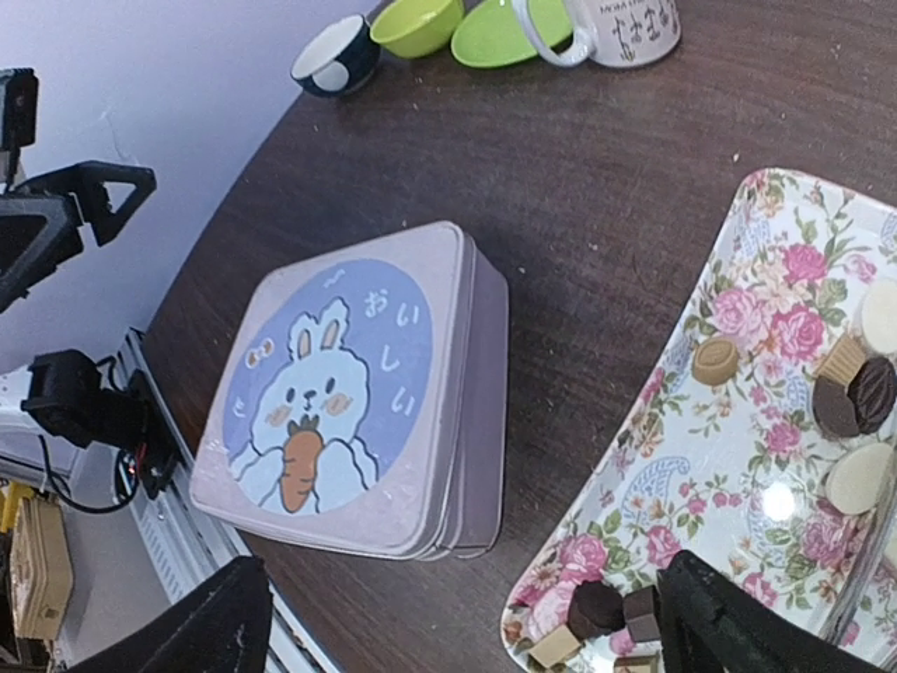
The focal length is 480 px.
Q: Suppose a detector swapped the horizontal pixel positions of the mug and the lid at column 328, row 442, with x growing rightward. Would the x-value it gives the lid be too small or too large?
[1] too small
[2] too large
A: 2
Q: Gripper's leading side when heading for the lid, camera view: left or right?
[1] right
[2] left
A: 2
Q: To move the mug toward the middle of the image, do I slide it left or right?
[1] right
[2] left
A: 2
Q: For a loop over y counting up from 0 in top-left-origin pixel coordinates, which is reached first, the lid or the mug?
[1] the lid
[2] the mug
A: 2
